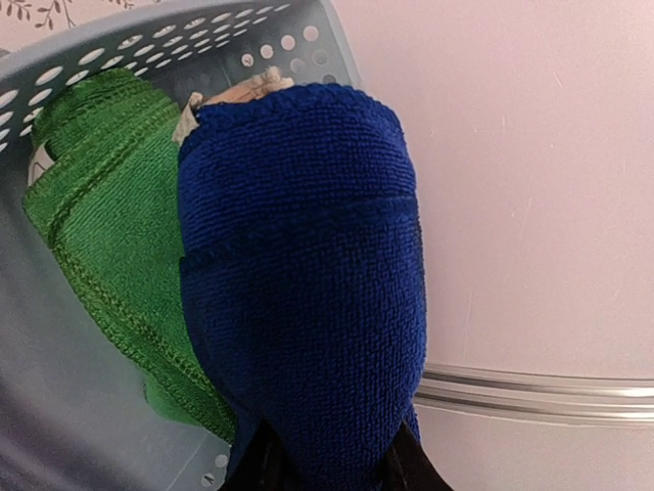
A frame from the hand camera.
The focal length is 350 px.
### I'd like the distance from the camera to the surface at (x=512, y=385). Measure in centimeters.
26.2 cm

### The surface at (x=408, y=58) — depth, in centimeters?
19.9 cm

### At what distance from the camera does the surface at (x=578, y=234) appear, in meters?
0.192 m

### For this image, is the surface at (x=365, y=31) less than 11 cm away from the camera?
No

